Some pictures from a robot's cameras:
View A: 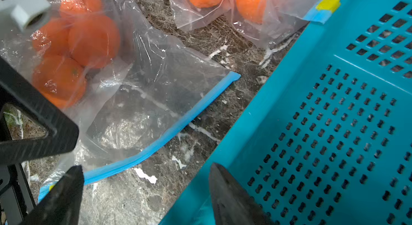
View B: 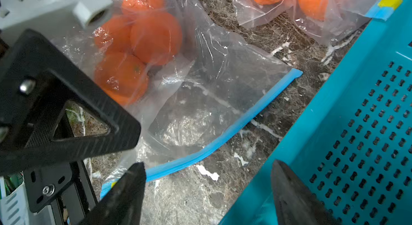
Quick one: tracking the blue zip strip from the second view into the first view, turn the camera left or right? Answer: Left.
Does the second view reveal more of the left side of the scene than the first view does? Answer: Yes.
